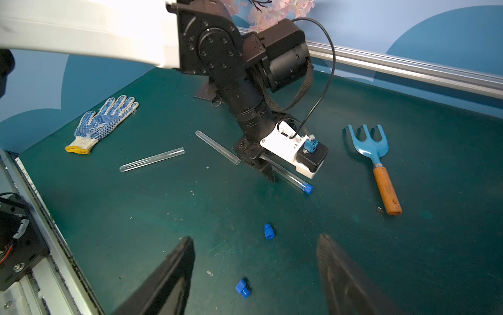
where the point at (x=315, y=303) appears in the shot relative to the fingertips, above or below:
below
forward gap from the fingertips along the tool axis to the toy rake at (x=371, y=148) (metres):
0.273
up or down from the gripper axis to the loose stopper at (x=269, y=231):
down
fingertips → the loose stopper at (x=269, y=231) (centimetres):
22.5
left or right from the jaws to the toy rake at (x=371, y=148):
right
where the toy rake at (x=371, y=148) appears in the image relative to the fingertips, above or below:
above
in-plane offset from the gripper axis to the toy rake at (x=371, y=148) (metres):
right: 0.251, down: 0.082
